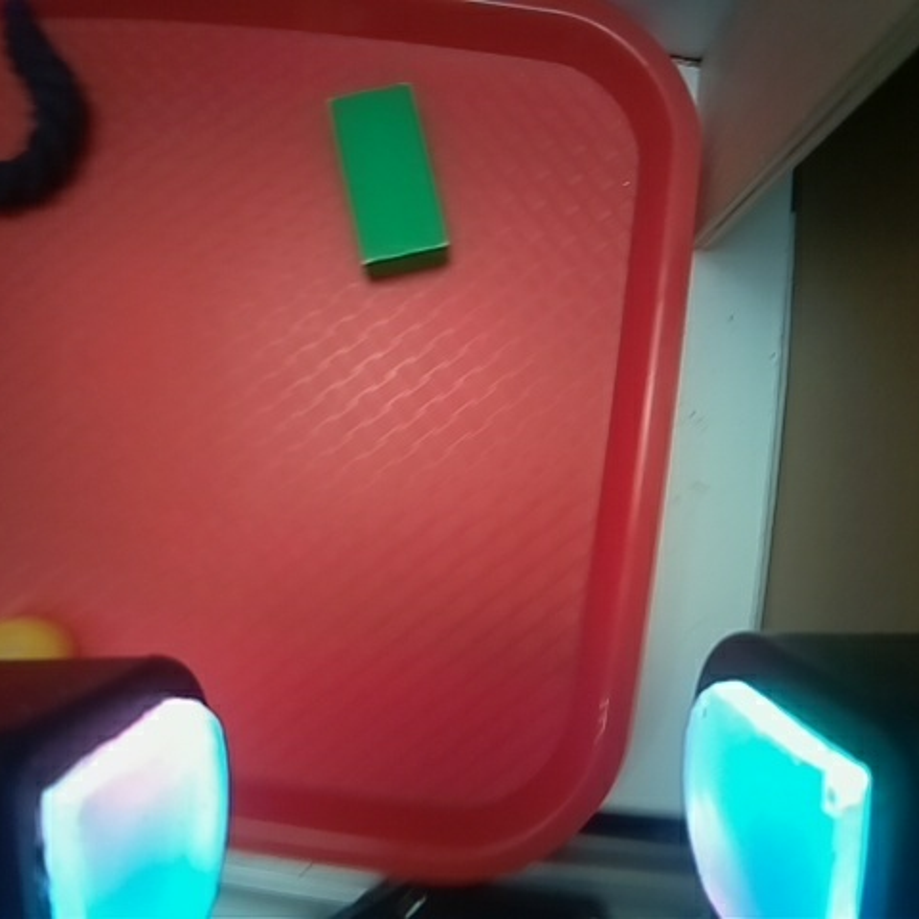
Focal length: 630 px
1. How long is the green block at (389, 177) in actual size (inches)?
around 2.7 inches
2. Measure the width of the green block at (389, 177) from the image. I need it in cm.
around 3.2 centimeters
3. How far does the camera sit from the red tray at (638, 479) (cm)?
around 21.2 centimeters
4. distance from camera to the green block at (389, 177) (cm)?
around 22.3 centimeters
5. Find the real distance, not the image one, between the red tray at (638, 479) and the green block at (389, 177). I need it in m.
around 0.137 meters
